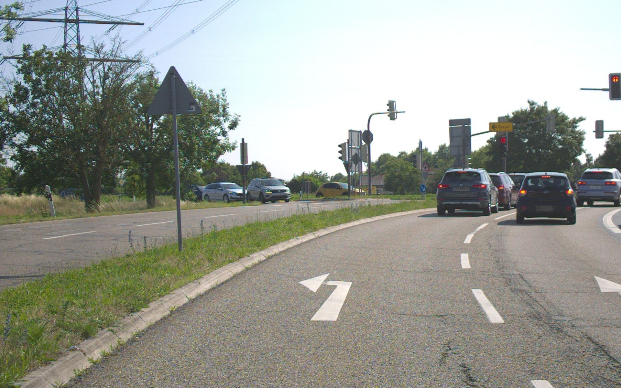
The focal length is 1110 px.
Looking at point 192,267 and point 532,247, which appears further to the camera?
point 532,247

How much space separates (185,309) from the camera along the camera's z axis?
11.5 m

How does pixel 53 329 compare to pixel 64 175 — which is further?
pixel 64 175

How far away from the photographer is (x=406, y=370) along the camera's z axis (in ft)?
27.5

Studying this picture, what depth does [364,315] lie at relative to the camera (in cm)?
1140

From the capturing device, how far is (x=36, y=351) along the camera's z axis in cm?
799

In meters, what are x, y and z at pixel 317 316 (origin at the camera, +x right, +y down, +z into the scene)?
(0.09, 1.27, 11.25)

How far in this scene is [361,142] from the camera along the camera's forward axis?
69260 mm

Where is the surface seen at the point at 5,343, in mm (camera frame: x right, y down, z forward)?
(-2283, 1151, 8354)

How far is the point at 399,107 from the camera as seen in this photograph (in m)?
74.8

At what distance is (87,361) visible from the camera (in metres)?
8.19

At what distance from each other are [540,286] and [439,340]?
16.0ft

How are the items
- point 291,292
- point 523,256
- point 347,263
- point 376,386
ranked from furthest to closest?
point 523,256 → point 347,263 → point 291,292 → point 376,386

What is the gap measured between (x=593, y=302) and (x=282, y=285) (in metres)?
3.93

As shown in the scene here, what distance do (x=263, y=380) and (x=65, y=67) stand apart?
33461mm

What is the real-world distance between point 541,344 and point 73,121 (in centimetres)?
3424

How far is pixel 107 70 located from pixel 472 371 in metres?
33.8

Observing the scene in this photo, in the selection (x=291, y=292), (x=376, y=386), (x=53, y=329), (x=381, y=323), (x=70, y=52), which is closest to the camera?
(x=376, y=386)

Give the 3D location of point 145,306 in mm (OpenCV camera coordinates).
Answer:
(-1566, 1110, 10658)

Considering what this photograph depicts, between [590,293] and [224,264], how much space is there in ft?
17.0

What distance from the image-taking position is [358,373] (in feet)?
26.8

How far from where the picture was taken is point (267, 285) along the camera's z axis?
14.2 metres

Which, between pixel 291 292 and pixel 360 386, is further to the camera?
pixel 291 292
